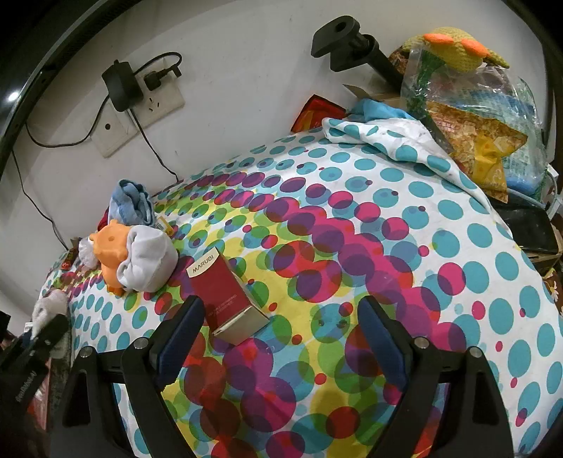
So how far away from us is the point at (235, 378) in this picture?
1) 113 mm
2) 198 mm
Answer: 1
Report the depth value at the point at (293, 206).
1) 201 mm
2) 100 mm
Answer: 1
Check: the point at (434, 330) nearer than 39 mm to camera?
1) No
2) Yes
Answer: 1
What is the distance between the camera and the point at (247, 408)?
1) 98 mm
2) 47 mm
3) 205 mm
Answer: 1
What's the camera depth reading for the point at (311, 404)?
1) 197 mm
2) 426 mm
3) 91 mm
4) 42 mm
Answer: 3
